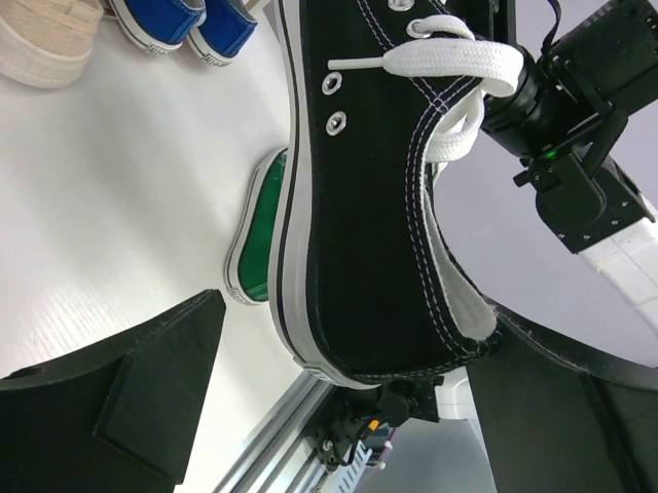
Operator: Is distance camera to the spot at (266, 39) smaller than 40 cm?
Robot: No
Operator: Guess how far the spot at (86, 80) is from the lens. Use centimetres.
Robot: ~39.5 cm
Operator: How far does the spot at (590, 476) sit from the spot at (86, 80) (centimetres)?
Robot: ~48.2 cm
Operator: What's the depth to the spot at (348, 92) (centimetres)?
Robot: ~14.2 cm
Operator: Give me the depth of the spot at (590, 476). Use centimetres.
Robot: ~7.0 cm
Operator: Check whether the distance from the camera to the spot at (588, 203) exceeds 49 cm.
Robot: No
